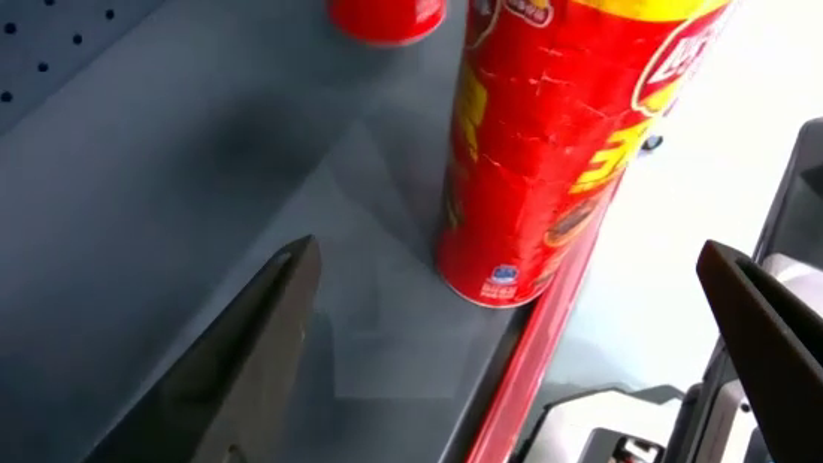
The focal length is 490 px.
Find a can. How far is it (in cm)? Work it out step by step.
Location: (389, 23)
Edges: (333, 23), (439, 23)
Span in the image = 439 - 333 = 106 px
True span: about 7.0 cm
Depth = focal length * true span / span in the image = 490 * 7.0 / 106 = 32.4 cm
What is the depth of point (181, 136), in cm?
28.3
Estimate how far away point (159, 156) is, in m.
0.277
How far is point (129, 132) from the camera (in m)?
0.281
